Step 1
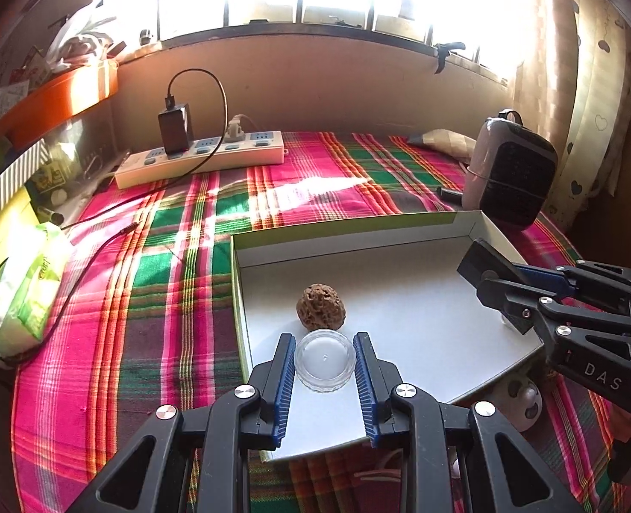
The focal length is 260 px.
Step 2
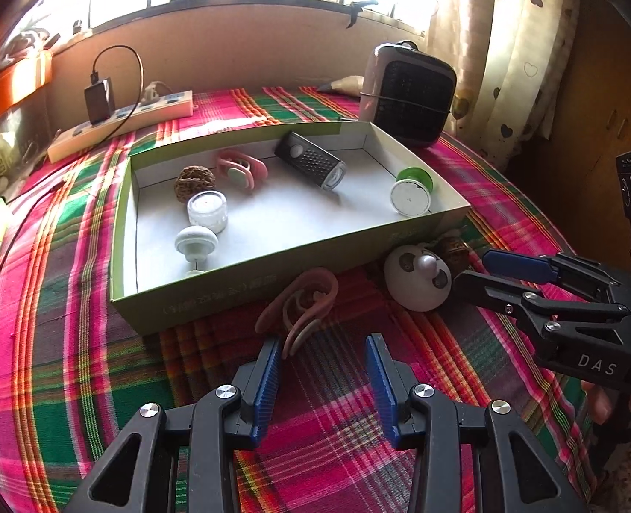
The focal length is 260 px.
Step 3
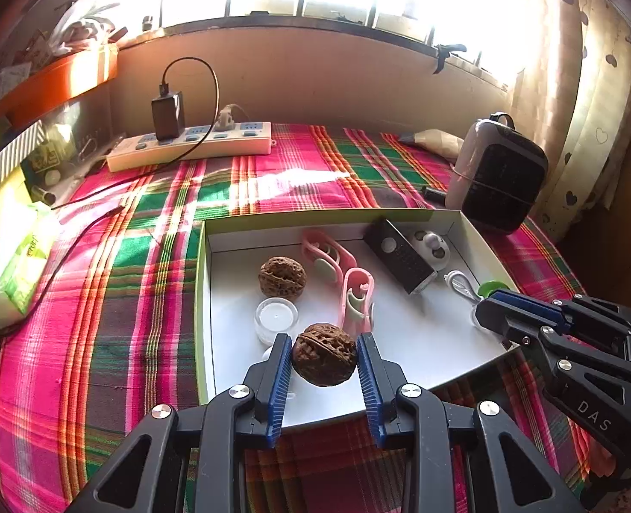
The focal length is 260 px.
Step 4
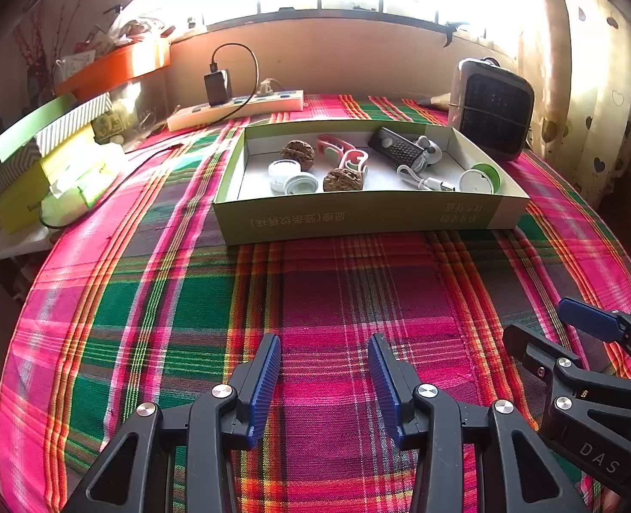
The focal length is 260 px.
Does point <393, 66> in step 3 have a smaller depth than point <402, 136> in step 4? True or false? false
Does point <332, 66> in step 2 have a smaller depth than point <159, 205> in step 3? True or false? false
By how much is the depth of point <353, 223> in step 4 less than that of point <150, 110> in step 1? 22.2cm
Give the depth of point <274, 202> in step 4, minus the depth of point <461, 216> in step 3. -8.5cm
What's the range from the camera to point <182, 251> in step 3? 20.3cm
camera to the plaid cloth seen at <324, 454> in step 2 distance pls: 9.4cm
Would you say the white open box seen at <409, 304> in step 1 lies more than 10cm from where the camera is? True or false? true
